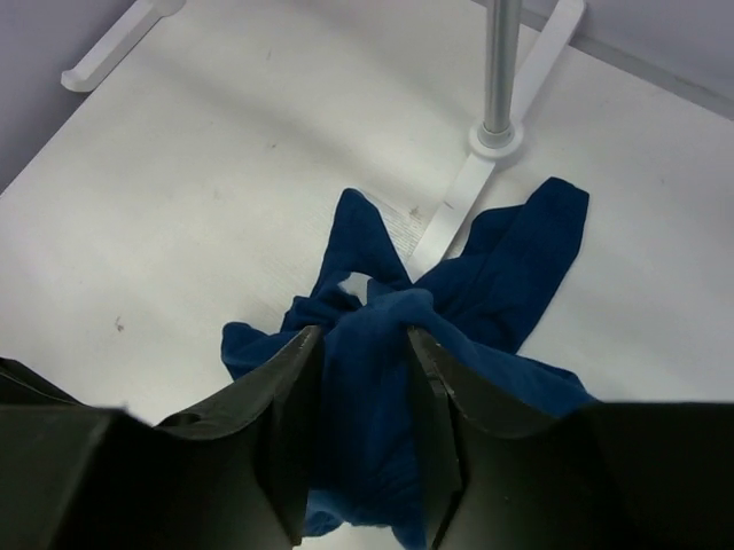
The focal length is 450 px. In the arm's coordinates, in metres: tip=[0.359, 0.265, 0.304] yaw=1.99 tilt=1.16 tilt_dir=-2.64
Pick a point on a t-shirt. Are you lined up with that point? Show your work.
T-shirt: pixel (505, 276)
Spot straight below the gripper: (365, 338)
Gap right in the image ≈ 0.080 m
Gap up in the image ≈ 0.096 m
Image right, in the arm's axes = (cos(yaw), sin(yaw)) = (cos(1.99), sin(1.99)) = (-0.407, 0.913)
Image up, in the arm's axes = (-sin(yaw), cos(yaw)) = (-0.913, -0.407)
Move = gap right × image right + gap up × image up = 0.080 × (-0.407, 0.913) + 0.096 × (-0.913, -0.407) = (-0.120, 0.034) m
Target = tip + move = (0.359, 0.265) + (-0.120, 0.034) = (0.239, 0.299) m
Distance to move = √((-0.120)² + 0.034²) = 0.125 m
Lined up (within 0.02 m)? 0.125 ≥ 0.02, so no
